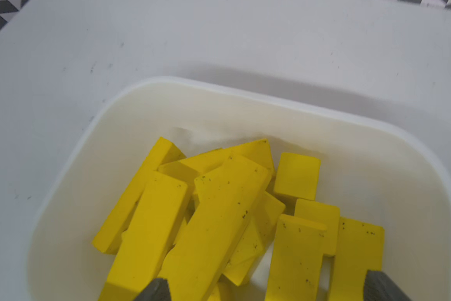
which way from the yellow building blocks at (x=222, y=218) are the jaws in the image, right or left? right
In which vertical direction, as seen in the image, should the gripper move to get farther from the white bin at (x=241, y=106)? down
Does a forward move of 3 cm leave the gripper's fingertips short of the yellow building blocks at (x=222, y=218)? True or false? true
